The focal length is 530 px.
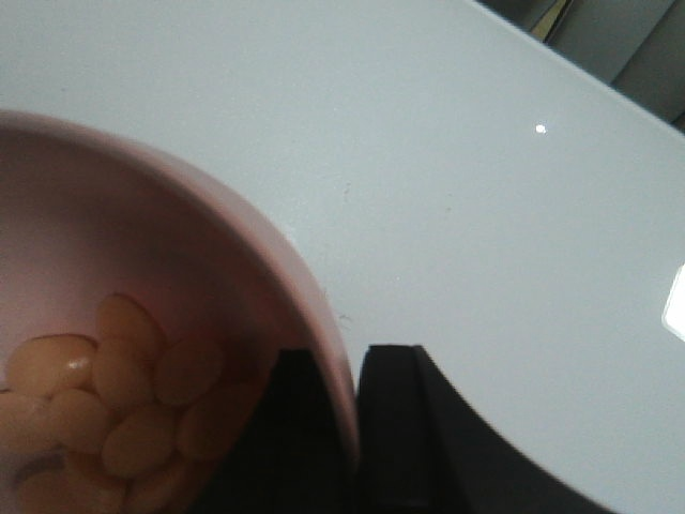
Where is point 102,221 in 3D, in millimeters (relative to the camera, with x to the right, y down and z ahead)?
(-61, -6, 137)

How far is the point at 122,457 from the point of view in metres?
0.151

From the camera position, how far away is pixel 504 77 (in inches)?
21.45

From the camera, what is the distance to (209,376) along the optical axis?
0.507 ft

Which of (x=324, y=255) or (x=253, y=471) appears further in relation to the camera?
(x=324, y=255)

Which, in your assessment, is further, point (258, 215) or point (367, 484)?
point (258, 215)

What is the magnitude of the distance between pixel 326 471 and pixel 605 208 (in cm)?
48.5

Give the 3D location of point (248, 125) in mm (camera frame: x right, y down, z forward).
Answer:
(-74, -97, 433)

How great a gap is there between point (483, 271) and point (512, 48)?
0.934 ft

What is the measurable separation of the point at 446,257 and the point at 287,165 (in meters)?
0.147

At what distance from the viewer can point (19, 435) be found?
147 millimetres

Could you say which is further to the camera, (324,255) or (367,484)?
(324,255)

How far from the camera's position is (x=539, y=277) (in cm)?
43.2

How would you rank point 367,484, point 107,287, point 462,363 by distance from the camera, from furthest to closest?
point 462,363 → point 107,287 → point 367,484

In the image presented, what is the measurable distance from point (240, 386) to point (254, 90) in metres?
0.348

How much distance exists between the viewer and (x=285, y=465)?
0.259ft

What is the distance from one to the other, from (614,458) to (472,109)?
31.8cm

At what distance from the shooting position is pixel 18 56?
16.14 inches

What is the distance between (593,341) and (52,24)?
0.502 metres

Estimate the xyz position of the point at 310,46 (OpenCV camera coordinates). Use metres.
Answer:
(-0.027, -0.186, 0.497)

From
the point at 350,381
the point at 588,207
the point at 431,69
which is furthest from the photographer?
the point at 431,69

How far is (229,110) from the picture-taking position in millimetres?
436

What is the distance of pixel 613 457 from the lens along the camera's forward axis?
0.371 meters
